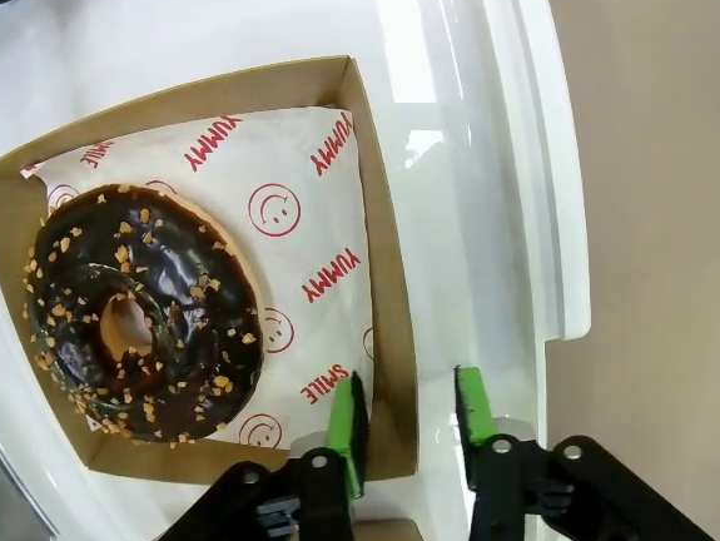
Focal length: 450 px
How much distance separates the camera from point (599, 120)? 5.4 inches from the camera.
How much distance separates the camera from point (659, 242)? 5.9 inches from the camera.
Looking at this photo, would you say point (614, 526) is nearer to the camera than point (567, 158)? Yes
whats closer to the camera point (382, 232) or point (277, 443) That would be point (382, 232).
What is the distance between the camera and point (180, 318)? It's roughly 5.1 inches from the lens.
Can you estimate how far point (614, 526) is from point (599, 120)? Roughly 5.0 inches in a straight line.
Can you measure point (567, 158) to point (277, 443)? Straight line: 5.8 inches.
